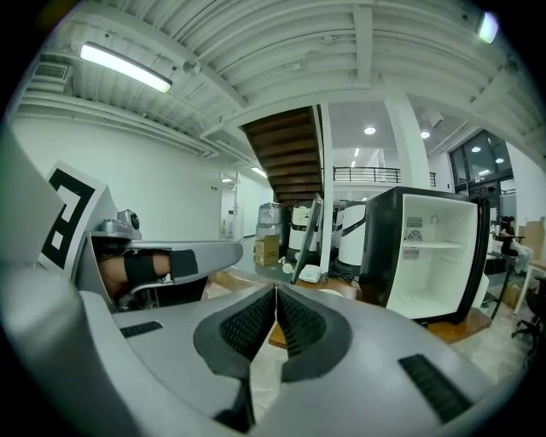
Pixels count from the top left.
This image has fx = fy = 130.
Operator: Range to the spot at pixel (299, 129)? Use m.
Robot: 3.704m.
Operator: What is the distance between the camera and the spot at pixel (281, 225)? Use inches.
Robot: 186.9in.
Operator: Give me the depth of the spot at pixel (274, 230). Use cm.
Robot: 471.1cm.
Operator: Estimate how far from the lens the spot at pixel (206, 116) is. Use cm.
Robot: 351.9cm.
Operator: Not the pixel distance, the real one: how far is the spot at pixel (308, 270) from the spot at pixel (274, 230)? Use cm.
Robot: 324.5cm.
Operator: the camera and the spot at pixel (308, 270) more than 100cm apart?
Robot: Yes.
